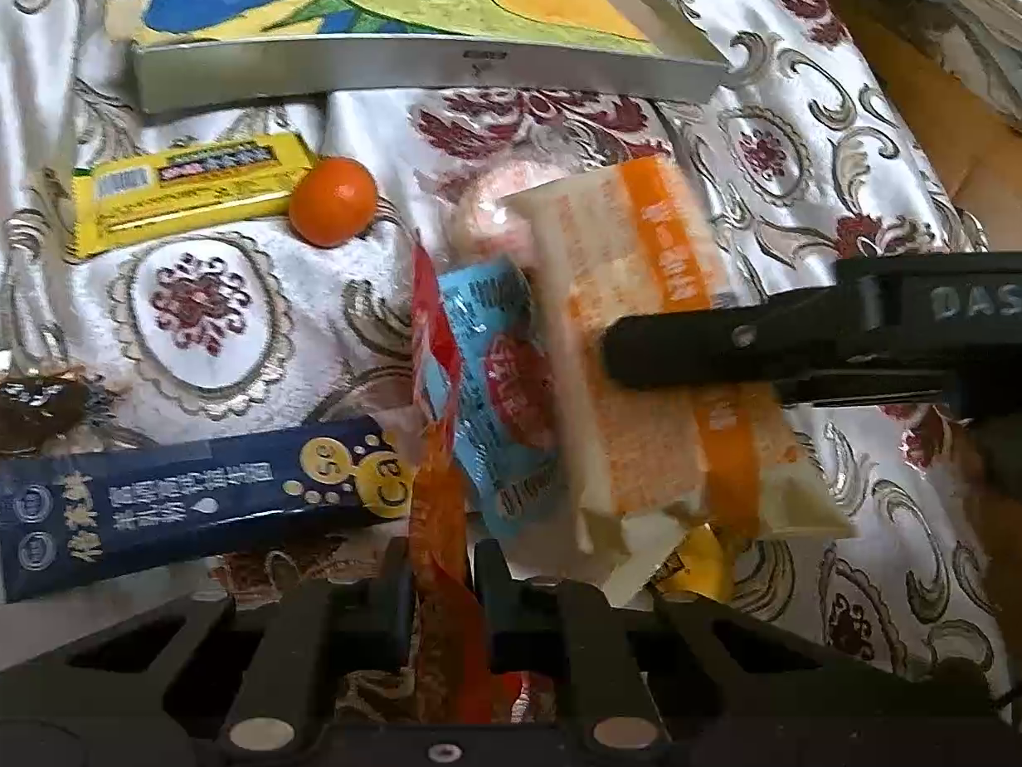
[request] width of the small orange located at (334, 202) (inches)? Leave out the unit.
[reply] 1.4
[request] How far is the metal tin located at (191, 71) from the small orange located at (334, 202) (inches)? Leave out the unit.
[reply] 4.1
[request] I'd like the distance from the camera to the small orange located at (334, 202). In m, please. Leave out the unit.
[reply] 0.217
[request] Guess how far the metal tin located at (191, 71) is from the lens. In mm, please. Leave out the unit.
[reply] 229
